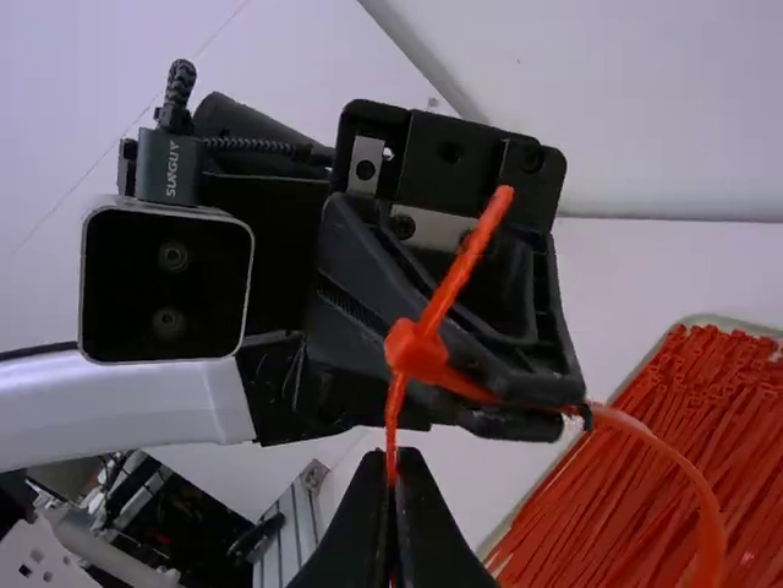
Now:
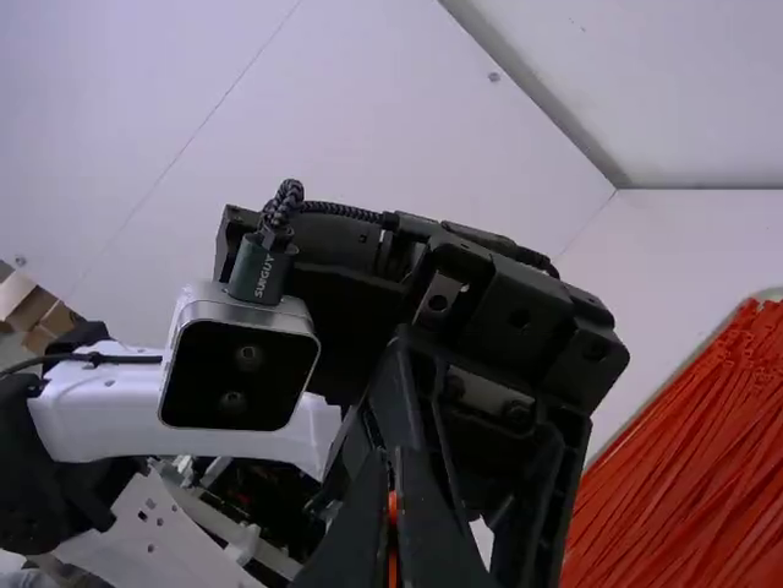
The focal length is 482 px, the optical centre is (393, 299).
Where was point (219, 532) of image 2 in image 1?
[130, 579]
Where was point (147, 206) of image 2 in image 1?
[57, 218]
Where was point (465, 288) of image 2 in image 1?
moved
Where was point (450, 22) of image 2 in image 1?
[391, 46]
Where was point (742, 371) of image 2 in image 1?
[674, 395]
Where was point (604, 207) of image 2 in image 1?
hidden
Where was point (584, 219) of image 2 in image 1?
hidden
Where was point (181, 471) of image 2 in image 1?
[92, 511]
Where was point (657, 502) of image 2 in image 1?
[600, 531]
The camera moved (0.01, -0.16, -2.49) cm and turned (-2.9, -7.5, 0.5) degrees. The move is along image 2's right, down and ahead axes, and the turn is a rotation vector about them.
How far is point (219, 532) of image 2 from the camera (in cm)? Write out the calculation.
Match in image 1: (130, 579)
Lens distortion: small
Corrected for the turn = (130, 579) rotated by (2.9, 7.5, -0.5) degrees = (215, 534)
Parallax in x = 215 - 219 = -4 px, too small to triangulate
Depth by eye ~ 112.2 cm
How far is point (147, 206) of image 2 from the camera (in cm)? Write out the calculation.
Match in image 1: (57, 218)
Lens distortion: small
Corrected for the turn = (57, 218) rotated by (2.9, 7.5, -0.5) degrees = (140, 202)
Parallax in x = 140 - 147 = -7 px, too small to triangulate
Depth by eye ~ 77.5 cm
